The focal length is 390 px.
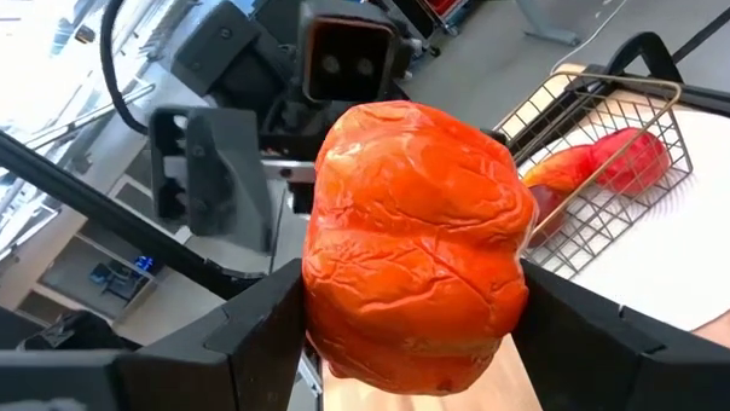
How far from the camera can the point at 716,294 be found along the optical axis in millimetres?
362

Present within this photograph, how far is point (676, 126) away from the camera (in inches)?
17.08

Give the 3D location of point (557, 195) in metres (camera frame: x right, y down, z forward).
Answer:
(0.262, -0.014, 0.529)

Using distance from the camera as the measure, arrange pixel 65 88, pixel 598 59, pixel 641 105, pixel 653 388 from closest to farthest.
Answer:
pixel 653 388
pixel 641 105
pixel 598 59
pixel 65 88

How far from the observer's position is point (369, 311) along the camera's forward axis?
0.268 feet

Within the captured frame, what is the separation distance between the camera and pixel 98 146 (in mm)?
4839

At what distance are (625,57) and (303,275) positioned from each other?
711mm

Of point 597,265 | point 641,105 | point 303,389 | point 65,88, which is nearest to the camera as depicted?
point 597,265

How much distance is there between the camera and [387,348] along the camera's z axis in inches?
3.37

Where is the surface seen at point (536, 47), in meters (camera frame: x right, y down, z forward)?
(1.186, -1.095, 2.694)

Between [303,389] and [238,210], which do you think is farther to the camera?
[303,389]

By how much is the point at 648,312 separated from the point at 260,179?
1.400 feet

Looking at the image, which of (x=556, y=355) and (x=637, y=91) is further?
(x=637, y=91)

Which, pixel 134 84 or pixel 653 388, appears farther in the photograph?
pixel 134 84

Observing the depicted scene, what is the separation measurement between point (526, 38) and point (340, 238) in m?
3.302

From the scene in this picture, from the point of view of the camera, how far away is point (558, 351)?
77mm

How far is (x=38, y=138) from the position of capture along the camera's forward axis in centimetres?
402.2

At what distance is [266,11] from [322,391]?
4.265 metres

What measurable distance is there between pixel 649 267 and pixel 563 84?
0.438m

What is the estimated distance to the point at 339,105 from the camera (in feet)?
0.687

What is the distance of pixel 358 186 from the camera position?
86 millimetres

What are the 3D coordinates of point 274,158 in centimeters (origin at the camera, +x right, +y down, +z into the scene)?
(-4.5, -2.3, 19.7)

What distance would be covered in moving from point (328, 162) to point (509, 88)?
280.5cm
